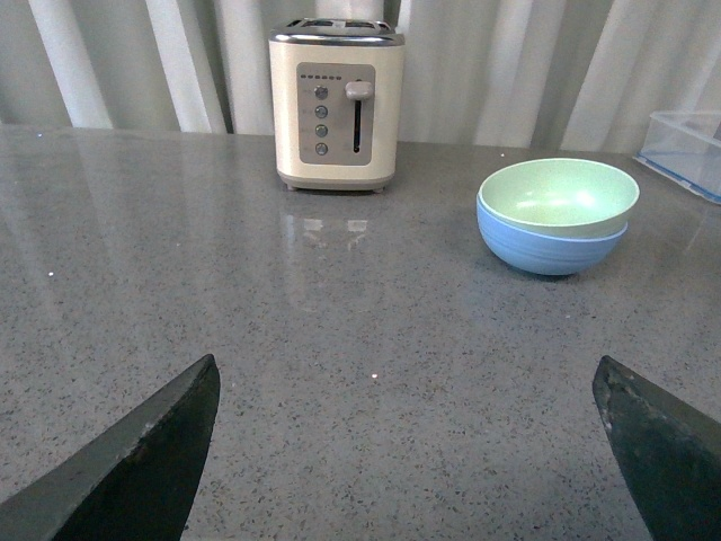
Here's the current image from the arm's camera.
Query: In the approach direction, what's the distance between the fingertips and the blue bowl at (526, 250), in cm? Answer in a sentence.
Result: Along the tool axis, the blue bowl at (526, 250) sits beyond the tool tip by 26.6 cm.
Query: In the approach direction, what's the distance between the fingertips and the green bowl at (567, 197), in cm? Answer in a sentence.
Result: Along the tool axis, the green bowl at (567, 197) sits beyond the tool tip by 36.4 cm.
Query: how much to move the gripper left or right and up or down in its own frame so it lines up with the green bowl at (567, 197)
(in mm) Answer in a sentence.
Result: The alignment correction needed for the green bowl at (567, 197) in the gripper's own frame is 206 mm right and 91 mm down.
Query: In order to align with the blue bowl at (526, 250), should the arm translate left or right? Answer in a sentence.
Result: To bring the tool in line with the blue bowl at (526, 250), nudge it right.
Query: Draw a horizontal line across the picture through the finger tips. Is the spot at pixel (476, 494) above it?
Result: No.
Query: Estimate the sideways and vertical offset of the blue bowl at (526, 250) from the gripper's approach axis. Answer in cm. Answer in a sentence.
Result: In the gripper's own frame, pointing the fingers straight at the blue bowl at (526, 250) calls for a shift of 13.4 cm right and 10.3 cm down.
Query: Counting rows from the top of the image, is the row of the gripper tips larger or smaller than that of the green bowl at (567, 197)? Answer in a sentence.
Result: The row number is larger for the gripper tips.
